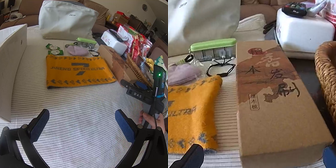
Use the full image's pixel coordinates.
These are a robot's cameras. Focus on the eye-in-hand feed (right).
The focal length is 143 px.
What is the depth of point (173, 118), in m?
0.166
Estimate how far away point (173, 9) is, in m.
0.264
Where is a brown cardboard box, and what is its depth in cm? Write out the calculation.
Pixel: (275, 106)
Opposite edges: (237, 109), (314, 103)
Size in pixels = sqrt((314 - 237)^2 + (109 - 103)^2) = 77 px
True size: about 7.4 cm
Depth = focal length * true size / size in pixels = 143 * 7.4 / 77 = 13.7 cm
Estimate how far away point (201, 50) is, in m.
0.278
